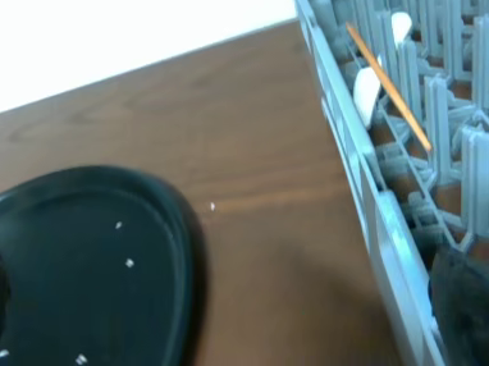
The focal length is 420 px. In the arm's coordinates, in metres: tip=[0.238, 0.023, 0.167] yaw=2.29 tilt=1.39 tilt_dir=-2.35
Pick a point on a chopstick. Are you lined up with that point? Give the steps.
Chopstick: at (369, 56)
Going straight down, the gripper lands: below the picture
Gap right in the picture ≈ 0.097 m
Gap up in the picture ≈ 0.304 m
Picture right, in the arm's axes = (cos(yaw), sin(yaw)) = (cos(2.29), sin(2.29)) = (-0.659, 0.752)
Picture up, in the arm's axes = (-sin(yaw), cos(yaw)) = (-0.752, -0.659)
Move = gap right × picture right + gap up × picture up = 0.097 × (-0.659, 0.752) + 0.304 × (-0.752, -0.659) = (-0.293, -0.127) m
New position = tip + move = (0.238, 0.023) + (-0.293, -0.127) = (-0.055, -0.104) m
Distance to move = √((-0.293)² + (-0.127)²) = 0.319 m
Lined up (within 0.02 m)? 0.319 ≥ 0.02, so no
